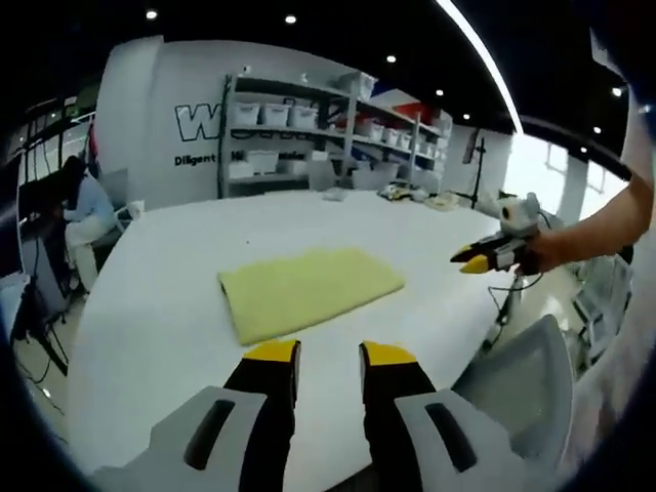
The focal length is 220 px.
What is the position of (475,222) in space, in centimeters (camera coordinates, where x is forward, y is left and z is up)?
(118.7, -92.6, 14.5)

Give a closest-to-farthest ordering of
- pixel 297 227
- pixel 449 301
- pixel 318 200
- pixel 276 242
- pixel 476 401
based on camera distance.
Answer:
1. pixel 476 401
2. pixel 449 301
3. pixel 276 242
4. pixel 297 227
5. pixel 318 200

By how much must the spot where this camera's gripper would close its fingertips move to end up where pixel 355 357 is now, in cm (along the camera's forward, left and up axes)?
(16.6, -3.7, -11.4)

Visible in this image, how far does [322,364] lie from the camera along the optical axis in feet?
0.897

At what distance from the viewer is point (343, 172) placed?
2.697 m

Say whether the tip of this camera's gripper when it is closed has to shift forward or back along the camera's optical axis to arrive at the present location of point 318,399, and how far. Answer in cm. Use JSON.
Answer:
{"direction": "forward", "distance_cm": 9.7}

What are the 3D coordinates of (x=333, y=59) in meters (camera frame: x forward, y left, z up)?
(2.492, -0.025, 2.901)

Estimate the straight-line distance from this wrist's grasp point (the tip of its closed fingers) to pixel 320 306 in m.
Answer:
0.268

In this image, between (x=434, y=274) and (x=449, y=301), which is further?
(x=434, y=274)

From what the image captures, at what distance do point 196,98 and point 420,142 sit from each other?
3799mm

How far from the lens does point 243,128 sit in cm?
175.3

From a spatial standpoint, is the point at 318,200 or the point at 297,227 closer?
the point at 297,227

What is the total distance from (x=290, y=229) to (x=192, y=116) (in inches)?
92.50

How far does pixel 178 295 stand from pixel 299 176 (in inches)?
88.17

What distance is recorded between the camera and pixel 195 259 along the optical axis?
1.551 feet

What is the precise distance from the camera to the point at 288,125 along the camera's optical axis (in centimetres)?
213.9

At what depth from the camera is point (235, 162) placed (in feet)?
6.538

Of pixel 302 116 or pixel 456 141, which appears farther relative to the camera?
pixel 456 141

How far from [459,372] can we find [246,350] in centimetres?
33.1

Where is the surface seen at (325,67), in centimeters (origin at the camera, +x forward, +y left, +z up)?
(248.1, 10.0, 269.5)

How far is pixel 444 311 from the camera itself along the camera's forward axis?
39.9 cm

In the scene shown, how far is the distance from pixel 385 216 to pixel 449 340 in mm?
744

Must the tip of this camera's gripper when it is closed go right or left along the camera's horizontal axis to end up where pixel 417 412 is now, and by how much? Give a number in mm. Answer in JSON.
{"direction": "right", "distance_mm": 30}

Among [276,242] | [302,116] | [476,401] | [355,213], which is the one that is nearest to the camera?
[476,401]

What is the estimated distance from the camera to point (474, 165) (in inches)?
173.26

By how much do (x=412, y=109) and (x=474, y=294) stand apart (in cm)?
480.3

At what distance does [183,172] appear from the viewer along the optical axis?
6.705 feet
